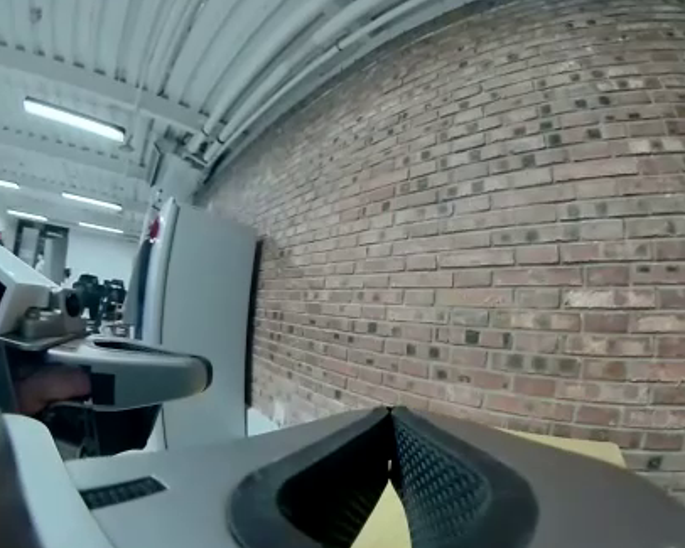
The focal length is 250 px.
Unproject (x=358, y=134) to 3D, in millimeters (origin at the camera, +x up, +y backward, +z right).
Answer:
(693, -1178, 60)

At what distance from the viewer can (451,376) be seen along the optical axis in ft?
2.253

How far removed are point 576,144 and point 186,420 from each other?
2075 millimetres

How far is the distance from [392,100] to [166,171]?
326.6 cm

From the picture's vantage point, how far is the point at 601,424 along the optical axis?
36.4cm

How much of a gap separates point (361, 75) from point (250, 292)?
1.517 m

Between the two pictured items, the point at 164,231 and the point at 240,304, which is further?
the point at 240,304

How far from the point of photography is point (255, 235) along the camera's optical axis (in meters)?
1.640

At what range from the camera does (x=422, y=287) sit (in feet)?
2.648

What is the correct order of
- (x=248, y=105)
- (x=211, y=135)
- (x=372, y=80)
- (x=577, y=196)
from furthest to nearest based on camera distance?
1. (x=211, y=135)
2. (x=248, y=105)
3. (x=372, y=80)
4. (x=577, y=196)

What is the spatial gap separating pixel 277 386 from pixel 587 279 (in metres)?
1.460

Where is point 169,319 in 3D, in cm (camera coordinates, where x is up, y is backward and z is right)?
(-22.7, -124.3, -91.1)

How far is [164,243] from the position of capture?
4.081ft

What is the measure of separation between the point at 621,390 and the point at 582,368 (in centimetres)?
11.7

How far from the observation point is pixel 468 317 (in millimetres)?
679

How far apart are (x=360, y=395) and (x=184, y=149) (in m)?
3.309

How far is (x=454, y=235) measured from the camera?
0.749 meters

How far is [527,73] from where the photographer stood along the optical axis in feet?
2.001

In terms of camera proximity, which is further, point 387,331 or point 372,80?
point 372,80

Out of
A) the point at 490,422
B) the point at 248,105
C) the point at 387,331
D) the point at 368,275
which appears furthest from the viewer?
the point at 248,105

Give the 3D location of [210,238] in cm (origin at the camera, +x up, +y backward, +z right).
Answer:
(20.2, -142.6, -76.2)

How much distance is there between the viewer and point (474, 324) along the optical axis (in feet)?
2.168

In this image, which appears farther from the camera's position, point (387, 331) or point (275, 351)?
point (275, 351)
